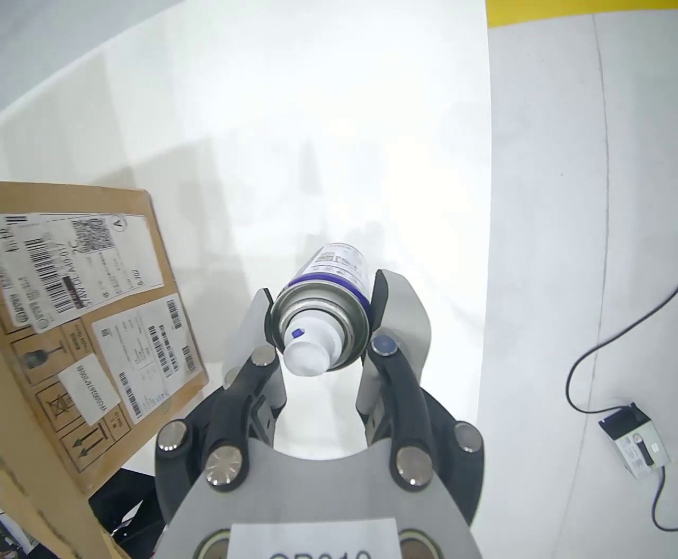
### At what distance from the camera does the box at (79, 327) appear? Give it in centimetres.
It's about 18.9 centimetres away.

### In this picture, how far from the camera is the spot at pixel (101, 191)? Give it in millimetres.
About 222 millimetres from the camera.

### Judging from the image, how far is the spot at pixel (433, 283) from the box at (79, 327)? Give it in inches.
Around 11.4 inches, point to point.

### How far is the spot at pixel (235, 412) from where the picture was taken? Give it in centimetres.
About 7.1 centimetres.

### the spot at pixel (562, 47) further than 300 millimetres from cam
yep

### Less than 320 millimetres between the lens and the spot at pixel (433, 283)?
yep

